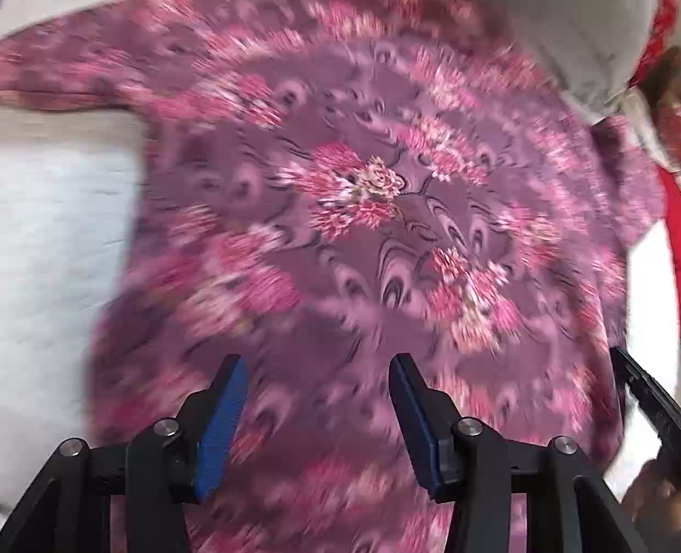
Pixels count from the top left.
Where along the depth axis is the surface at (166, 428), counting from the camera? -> Looks like 71 mm.
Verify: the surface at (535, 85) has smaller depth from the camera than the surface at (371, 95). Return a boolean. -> False
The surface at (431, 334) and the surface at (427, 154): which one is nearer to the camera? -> It looks like the surface at (431, 334) is nearer.
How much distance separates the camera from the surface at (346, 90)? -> I'd estimate 189 mm.
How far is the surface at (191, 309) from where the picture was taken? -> Roughly 136 mm from the viewpoint.
